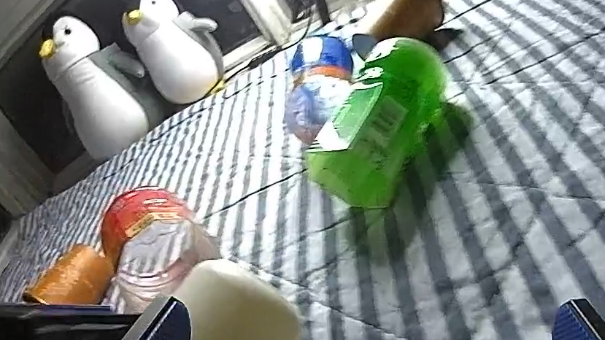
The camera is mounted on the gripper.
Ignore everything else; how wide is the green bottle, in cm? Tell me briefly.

5.9 centimetres wide.

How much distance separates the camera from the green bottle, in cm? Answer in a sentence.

It's roughly 27.1 centimetres from the lens.

